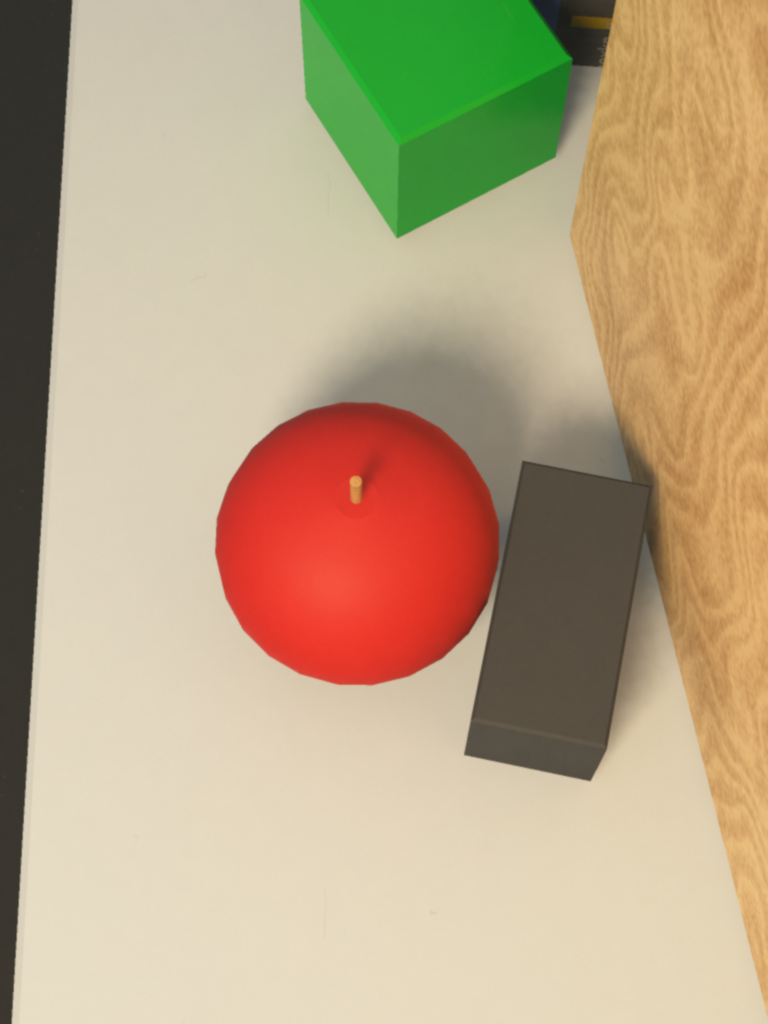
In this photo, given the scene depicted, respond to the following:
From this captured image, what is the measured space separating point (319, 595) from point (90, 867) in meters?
0.091

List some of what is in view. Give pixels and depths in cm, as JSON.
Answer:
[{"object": "cube", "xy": [434, 96], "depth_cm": 46.0}]

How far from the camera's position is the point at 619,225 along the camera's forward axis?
0.440 meters

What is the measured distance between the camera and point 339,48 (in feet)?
1.526

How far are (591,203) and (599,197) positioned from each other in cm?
1.0

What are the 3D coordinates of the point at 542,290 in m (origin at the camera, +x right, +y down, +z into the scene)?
(0.041, -0.057, 0.497)

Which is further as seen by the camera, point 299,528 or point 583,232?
point 583,232

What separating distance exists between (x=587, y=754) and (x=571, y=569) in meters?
0.042

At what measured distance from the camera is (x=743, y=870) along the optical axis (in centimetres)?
43.2

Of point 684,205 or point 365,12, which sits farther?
point 365,12

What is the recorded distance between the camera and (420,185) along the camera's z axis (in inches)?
18.94

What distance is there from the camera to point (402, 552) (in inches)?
16.20

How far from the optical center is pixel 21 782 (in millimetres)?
1360

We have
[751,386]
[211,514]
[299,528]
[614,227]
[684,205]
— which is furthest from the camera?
[211,514]

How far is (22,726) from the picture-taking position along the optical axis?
4.509 feet

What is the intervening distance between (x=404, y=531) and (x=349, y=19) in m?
0.137

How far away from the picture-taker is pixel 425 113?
0.459 metres

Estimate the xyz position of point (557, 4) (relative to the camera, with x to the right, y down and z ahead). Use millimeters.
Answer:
(45, -131, 493)
